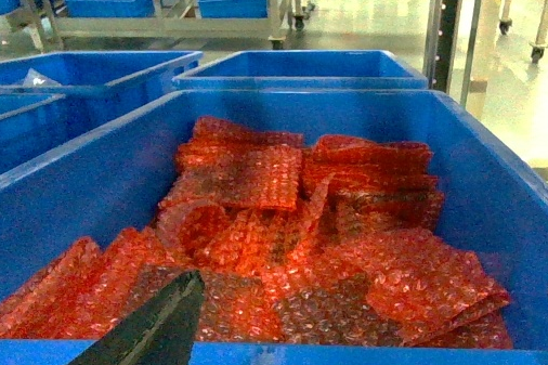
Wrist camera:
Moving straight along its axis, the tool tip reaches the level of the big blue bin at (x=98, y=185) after 23cm.
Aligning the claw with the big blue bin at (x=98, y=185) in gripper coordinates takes 21cm left and 11cm down.
